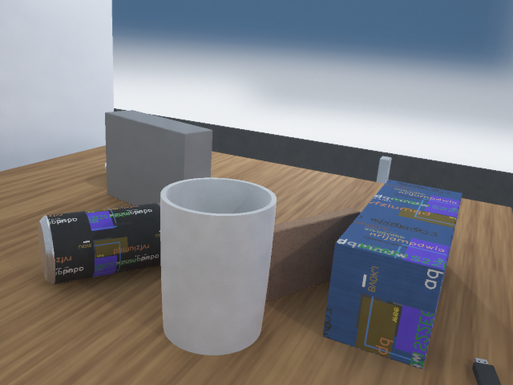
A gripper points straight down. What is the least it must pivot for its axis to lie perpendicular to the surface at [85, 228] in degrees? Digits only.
39
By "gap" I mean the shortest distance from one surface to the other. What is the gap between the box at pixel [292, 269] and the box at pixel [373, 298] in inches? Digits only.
0.3
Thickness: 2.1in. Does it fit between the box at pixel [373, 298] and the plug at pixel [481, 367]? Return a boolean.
False
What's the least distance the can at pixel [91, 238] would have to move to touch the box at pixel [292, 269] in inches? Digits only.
2.3
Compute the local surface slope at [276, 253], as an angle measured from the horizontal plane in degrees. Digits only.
90
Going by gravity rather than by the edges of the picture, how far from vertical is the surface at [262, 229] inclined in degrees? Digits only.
0
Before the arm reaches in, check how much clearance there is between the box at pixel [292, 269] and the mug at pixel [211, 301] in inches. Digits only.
0.6
